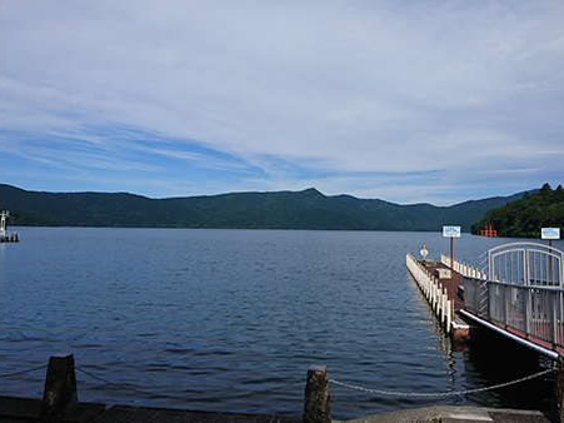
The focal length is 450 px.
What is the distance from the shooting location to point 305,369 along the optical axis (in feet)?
45.9

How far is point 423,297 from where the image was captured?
100 feet

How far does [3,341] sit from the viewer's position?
690 inches

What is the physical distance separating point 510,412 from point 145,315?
63.0 feet

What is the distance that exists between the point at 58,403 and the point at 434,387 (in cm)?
973

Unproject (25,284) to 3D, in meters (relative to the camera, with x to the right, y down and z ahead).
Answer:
(-19.65, 5.65, 35.12)

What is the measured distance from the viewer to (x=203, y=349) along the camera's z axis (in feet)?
53.7

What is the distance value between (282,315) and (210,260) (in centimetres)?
4072

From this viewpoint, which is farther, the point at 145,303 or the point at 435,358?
the point at 145,303

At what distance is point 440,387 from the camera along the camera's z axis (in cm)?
1247

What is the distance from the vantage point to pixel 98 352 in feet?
52.4

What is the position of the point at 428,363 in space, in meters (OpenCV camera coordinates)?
(4.93, 5.13, 14.78)

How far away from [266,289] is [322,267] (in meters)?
22.3

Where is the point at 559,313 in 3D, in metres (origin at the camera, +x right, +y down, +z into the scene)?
(6.98, 2.57, 10.90)

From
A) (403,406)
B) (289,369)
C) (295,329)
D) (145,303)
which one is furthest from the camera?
(145,303)

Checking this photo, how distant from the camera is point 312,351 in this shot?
1632cm

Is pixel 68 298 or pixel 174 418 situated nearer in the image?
pixel 174 418

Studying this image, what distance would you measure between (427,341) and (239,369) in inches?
328

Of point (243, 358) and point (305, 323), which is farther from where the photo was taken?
point (305, 323)

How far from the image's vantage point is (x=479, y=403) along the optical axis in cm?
1100

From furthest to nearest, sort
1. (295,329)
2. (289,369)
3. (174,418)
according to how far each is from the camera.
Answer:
(295,329), (289,369), (174,418)

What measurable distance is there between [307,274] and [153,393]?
114 feet

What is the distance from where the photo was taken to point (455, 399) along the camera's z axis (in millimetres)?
11247
